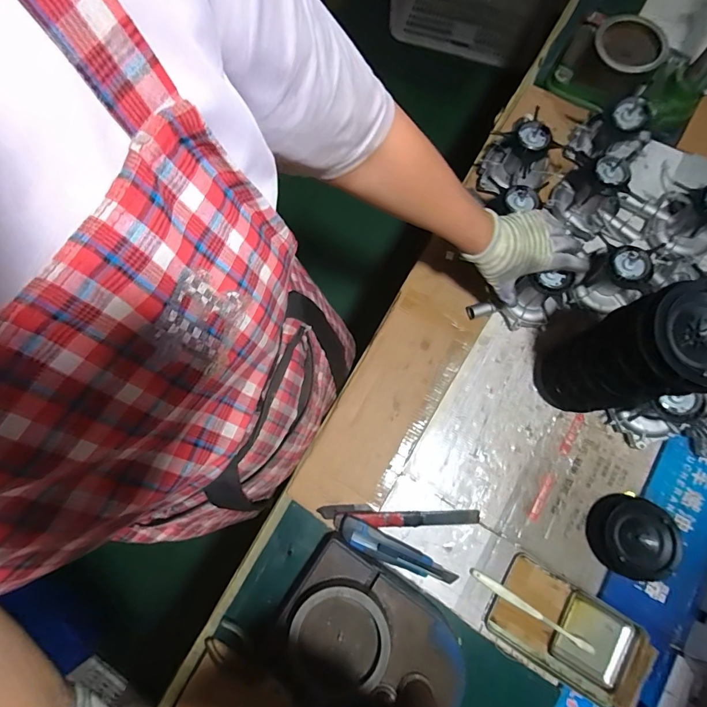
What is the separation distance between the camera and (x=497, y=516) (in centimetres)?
59.3

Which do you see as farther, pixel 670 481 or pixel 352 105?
pixel 670 481

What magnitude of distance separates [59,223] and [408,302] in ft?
1.86

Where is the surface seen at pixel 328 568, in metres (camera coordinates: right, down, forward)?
(-0.035, 0.301, 0.551)

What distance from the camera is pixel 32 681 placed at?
0.36 m

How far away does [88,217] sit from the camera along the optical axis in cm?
14.1

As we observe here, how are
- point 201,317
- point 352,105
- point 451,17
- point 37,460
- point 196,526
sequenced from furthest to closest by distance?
point 451,17 → point 196,526 → point 352,105 → point 201,317 → point 37,460

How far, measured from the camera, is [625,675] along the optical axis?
529 millimetres

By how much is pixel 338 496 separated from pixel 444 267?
418 millimetres

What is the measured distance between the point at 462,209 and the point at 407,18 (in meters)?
1.91

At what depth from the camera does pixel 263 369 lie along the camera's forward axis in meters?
0.27

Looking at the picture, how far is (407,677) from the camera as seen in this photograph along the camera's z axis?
509 mm

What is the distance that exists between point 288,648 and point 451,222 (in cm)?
59.9

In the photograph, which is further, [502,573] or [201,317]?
[502,573]

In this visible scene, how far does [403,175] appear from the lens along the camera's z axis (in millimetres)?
379

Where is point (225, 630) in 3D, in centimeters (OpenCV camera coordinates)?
(-18.6, 40.1, 57.0)

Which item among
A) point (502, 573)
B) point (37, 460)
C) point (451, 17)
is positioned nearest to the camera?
point (37, 460)

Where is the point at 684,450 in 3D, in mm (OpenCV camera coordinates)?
(504, 147, 600)

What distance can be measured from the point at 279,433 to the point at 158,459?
0.15 metres

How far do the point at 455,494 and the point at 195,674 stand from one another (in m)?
0.45

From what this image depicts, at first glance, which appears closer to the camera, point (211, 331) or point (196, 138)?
point (196, 138)

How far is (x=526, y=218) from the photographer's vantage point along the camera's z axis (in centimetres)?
52.1

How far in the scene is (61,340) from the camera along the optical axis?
6.13 inches
